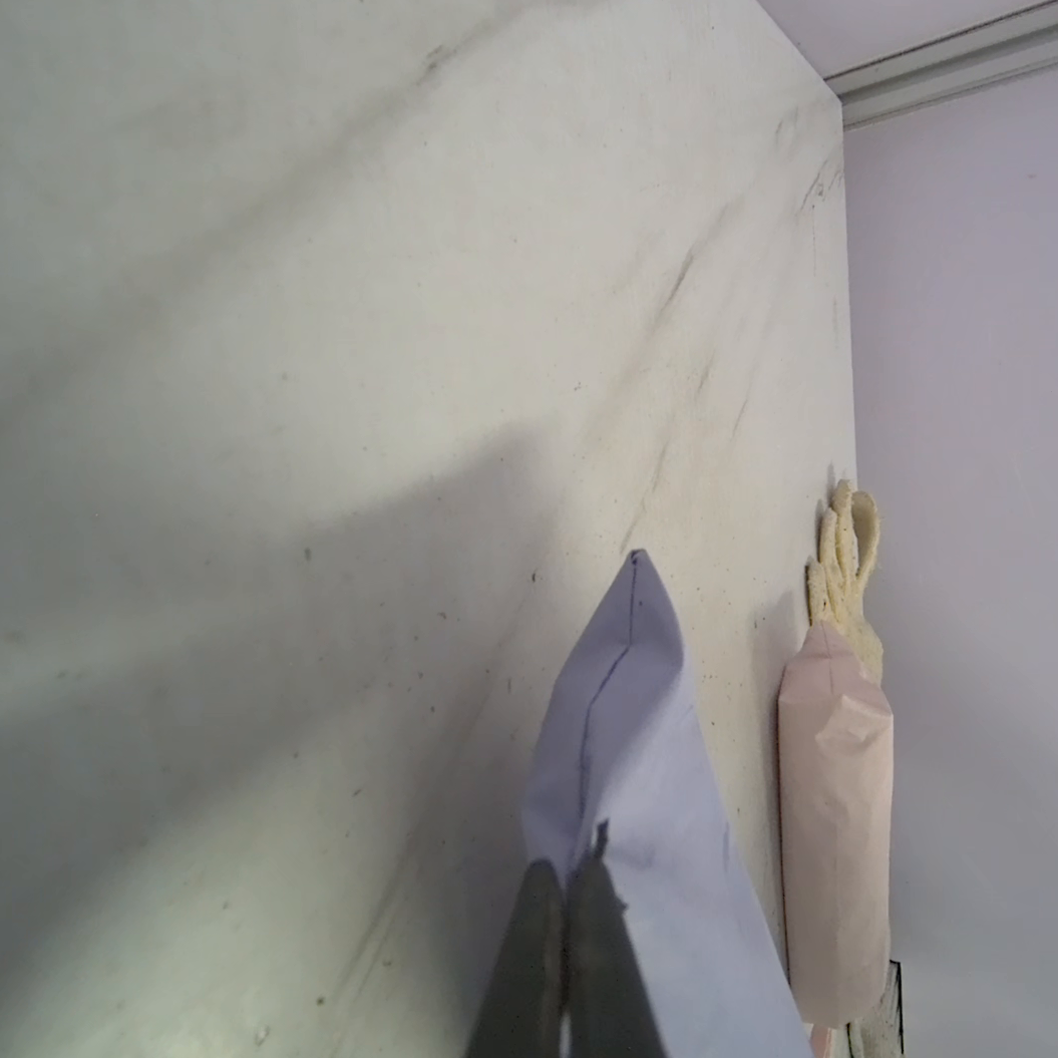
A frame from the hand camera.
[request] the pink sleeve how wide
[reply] Roughly 5 centimeters.
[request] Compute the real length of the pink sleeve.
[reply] Roughly 18 centimeters.
